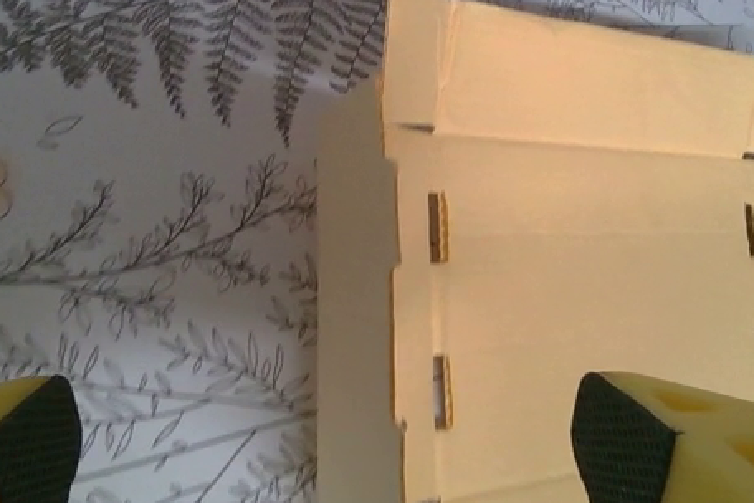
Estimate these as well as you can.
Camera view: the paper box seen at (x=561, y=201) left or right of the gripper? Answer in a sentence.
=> In the photo, the paper box seen at (x=561, y=201) is found to the right of the gripper.
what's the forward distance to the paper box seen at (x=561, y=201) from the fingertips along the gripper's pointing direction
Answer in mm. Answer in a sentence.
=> Along the tool axis, the paper box seen at (x=561, y=201) sits beyond the tool tip by 110 mm.
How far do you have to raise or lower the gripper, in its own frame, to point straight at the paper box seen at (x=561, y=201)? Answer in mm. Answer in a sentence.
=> In the gripper's own frame, the vertical correction needed to align with the paper box seen at (x=561, y=201) is 27 mm down.
